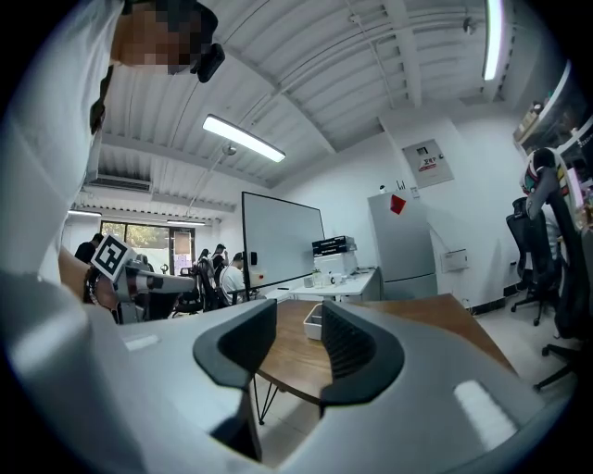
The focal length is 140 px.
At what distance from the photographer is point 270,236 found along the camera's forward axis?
1.353 metres

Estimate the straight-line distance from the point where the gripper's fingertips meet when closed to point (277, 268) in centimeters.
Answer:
127.2

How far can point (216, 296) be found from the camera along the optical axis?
154.3cm

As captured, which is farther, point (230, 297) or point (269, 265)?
point (230, 297)

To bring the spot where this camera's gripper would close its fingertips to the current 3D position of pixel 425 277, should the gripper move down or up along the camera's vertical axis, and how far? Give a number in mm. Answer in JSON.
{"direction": "down", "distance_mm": 350}

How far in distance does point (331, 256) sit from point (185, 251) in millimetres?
5145

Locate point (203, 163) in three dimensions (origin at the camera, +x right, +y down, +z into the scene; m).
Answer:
(-1.695, -1.236, 2.028)

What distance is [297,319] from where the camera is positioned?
1.987 ft

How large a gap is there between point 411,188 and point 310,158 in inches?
80.62

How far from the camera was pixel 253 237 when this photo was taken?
122.2cm

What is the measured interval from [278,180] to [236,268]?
7.192 feet

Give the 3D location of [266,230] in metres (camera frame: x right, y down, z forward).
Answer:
(-0.323, -0.031, 1.342)

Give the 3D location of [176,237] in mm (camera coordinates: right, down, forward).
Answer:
(-4296, 148, 3951)

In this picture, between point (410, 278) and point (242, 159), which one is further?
point (242, 159)

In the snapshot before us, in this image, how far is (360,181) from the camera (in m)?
1.970

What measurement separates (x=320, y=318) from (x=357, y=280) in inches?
32.04

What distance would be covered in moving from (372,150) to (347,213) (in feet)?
3.597

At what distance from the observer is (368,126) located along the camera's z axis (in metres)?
1.866

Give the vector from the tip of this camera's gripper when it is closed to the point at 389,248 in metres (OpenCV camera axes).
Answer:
(0.850, 0.091, 1.063)

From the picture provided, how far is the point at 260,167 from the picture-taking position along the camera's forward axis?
273.4cm

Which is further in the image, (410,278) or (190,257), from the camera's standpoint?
(190,257)

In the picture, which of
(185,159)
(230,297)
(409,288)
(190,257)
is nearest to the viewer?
(409,288)

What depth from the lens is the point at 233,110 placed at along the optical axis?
4.566ft

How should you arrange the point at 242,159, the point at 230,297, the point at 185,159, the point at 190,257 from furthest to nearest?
the point at 190,257 > the point at 242,159 > the point at 185,159 > the point at 230,297

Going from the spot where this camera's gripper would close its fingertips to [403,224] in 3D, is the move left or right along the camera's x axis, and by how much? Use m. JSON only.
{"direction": "right", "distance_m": 0.980}

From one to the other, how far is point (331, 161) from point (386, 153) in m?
0.957

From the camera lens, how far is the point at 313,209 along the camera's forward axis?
2.006 m
